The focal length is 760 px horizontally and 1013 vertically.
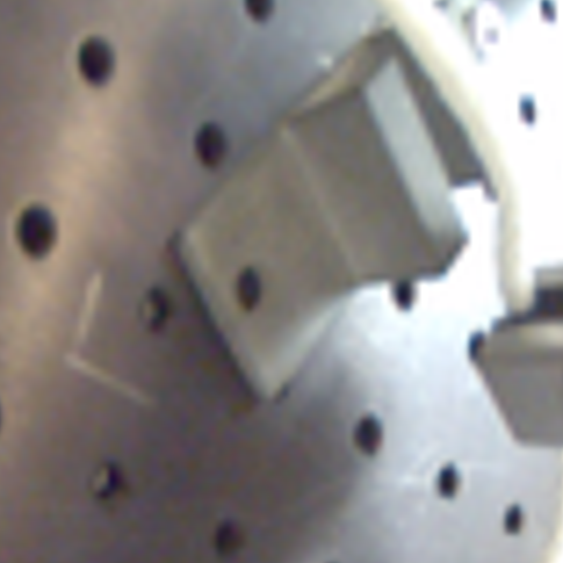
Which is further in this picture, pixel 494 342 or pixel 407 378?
pixel 407 378

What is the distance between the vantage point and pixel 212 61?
13.4 cm

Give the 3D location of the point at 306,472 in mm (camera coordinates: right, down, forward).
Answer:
(5, 27, 141)

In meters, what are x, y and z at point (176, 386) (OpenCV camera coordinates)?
(-0.018, 0.013, 0.128)

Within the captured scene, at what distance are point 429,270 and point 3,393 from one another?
0.234 ft

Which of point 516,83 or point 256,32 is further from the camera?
point 516,83

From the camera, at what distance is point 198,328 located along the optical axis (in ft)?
0.430

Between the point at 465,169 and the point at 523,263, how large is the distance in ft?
0.066

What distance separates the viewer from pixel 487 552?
16.6 cm

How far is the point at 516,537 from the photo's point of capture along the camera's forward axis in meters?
0.171

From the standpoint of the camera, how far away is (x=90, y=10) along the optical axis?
0.401 feet

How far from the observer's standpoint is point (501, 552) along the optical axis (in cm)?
16.8

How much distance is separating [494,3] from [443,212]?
0.068 metres

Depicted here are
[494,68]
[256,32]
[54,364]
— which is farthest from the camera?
[494,68]

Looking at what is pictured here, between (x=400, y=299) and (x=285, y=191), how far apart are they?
4.0 cm

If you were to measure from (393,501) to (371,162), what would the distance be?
57 millimetres

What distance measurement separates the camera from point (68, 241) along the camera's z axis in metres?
0.120

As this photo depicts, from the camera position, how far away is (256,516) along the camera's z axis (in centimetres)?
13.5

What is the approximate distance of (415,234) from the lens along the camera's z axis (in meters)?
0.125

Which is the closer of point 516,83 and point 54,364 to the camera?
point 54,364

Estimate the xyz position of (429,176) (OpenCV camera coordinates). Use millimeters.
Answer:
(24, -13, 123)

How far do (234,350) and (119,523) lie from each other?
3.0 centimetres

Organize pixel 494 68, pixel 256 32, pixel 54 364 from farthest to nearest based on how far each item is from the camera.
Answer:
pixel 494 68 > pixel 256 32 > pixel 54 364
